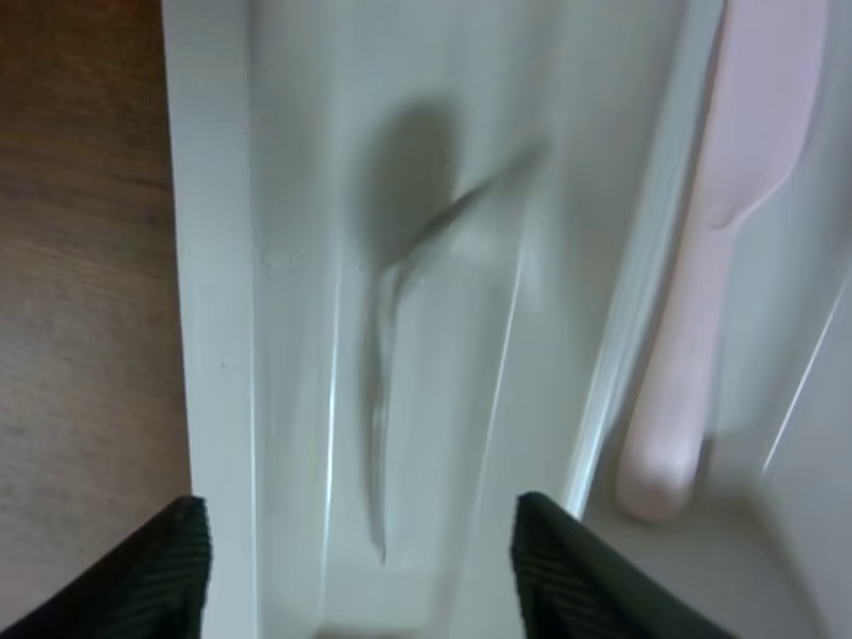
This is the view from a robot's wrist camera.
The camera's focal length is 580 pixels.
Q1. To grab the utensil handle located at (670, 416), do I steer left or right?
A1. right

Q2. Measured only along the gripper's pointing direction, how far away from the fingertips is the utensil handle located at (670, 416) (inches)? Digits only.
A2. 2.8

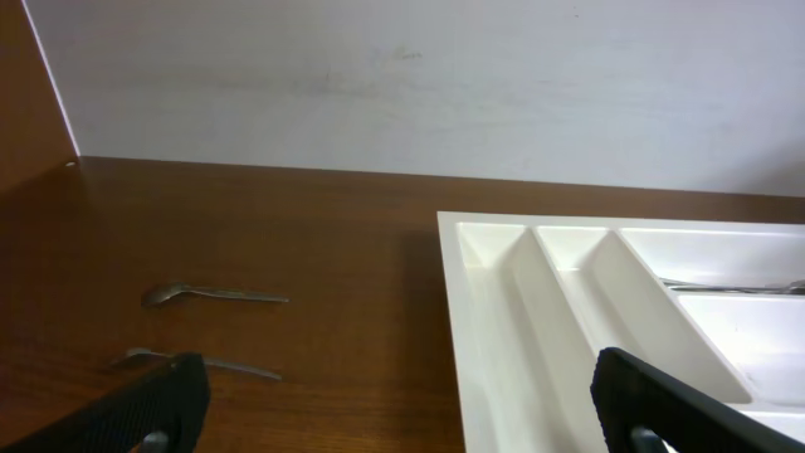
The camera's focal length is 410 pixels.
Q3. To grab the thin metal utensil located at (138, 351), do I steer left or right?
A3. left

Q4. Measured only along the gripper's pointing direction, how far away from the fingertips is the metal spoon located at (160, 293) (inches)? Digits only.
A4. 9.2

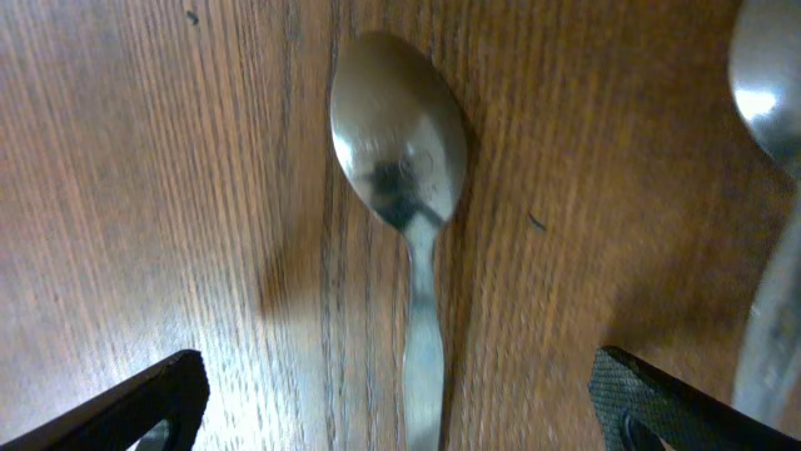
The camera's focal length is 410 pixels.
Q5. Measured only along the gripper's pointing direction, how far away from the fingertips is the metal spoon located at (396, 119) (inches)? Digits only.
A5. 0.5

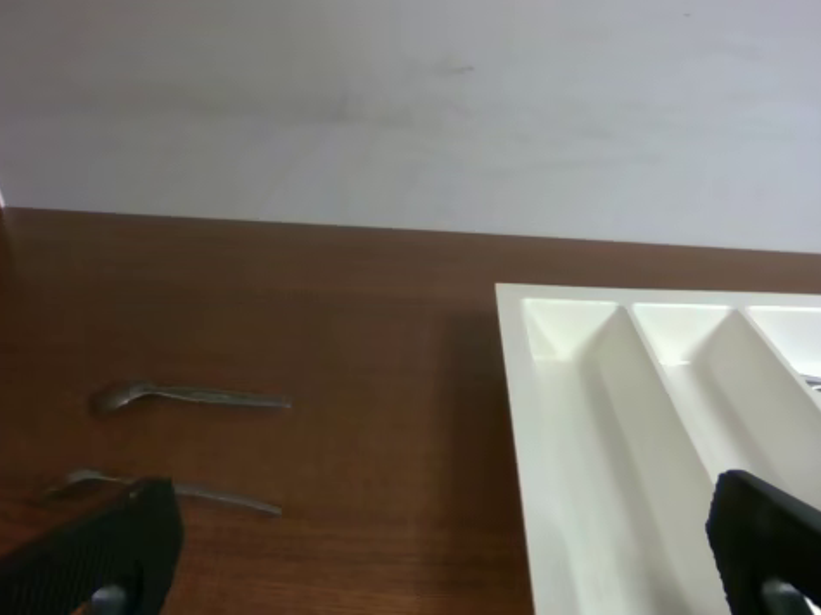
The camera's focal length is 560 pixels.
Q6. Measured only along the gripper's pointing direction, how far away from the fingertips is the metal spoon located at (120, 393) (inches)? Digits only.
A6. 9.3

